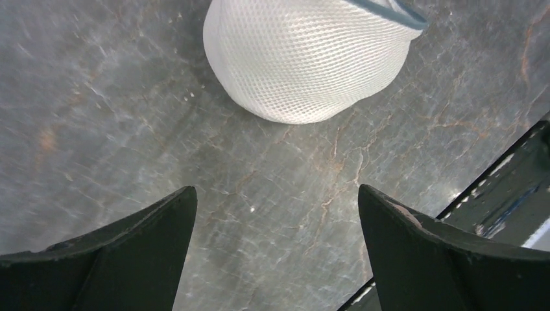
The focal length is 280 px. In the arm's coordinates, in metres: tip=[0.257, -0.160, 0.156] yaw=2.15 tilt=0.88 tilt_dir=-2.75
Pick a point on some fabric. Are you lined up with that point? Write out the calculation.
Fabric: at (304, 55)
Going straight down, the gripper lands at: (246, 171)
Gap right in the picture ~ 0.029 m
Gap up in the picture ~ 0.086 m
Picture right, in the arm's axes = (cos(yaw), sin(yaw)) = (cos(2.15), sin(2.15)) = (-0.547, 0.837)
Picture up, in the arm's axes = (-sin(yaw), cos(yaw)) = (-0.837, -0.547)
Move = gap right * picture right + gap up * picture up = 0.029 * (-0.547, 0.837) + 0.086 * (-0.837, -0.547) = (-0.088, -0.023) m
Goal = tip + move = (0.257, -0.160) + (-0.088, -0.023) = (0.169, -0.183) m
Distance to move = sqrt((-0.088)**2 + (-0.023)**2) = 0.091 m
Lined up (within 0.02 m)? 0.091 >= 0.02, so no
